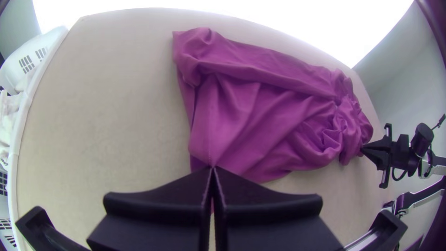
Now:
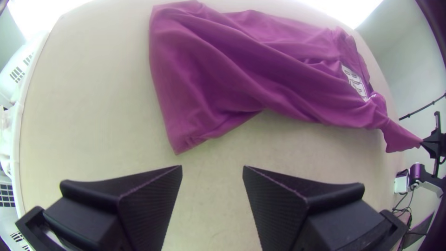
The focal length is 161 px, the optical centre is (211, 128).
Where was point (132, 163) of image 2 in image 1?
[145, 182]
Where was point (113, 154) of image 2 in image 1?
[126, 170]
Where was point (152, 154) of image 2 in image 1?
[165, 176]
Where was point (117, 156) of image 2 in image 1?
[130, 173]
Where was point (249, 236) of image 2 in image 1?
out of view
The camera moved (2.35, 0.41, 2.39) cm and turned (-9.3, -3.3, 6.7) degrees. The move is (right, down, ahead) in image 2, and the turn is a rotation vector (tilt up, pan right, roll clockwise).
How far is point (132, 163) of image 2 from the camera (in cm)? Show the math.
Match in image 1: (145, 182)
Lens distortion: too large to triangulate
Depth by eye ≈ 14.9 cm
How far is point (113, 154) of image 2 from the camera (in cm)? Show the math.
Match in image 1: (126, 170)
Lens distortion: too large to triangulate
Depth by eye ≈ 14.8 cm
